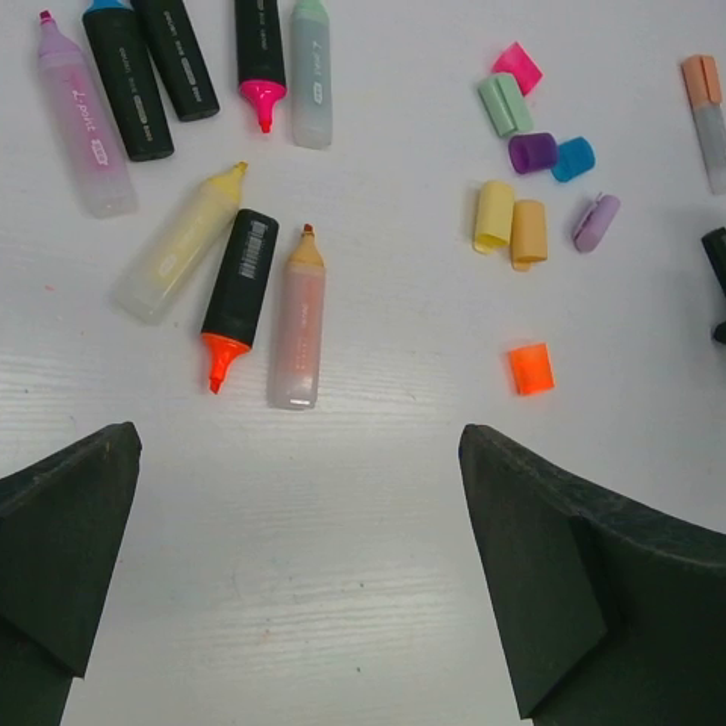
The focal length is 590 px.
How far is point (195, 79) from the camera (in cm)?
31.0
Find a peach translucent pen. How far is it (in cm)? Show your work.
Pixel: (303, 303)
Edge pixels: (292, 409), (311, 225)
Size in the image = √((311 − 292)² + (409 − 225)²) = 185 px
Actual size ≈ 10.3 cm
Depth = focal length × actual size / size in the image = 590 × 10.3 / 185 = 32.8 cm
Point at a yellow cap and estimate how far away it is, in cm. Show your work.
Pixel: (493, 212)
Edge pixels: (490, 251), (499, 182)
Size in the image = √((499 − 490)² + (251 − 182)²) = 70 px
Actual size ≈ 4.4 cm
Depth = focal length × actual size / size in the image = 590 × 4.4 / 70 = 37.1 cm
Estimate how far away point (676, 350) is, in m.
0.456
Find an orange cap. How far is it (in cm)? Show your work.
Pixel: (531, 366)
Edge pixels: (526, 346), (537, 392)
Size in the image = √((537 − 526)² + (392 − 346)²) = 47 px
Actual size ≈ 3.0 cm
Depth = focal length × actual size / size in the image = 590 × 3.0 / 47 = 37.7 cm
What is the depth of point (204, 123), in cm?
32.2
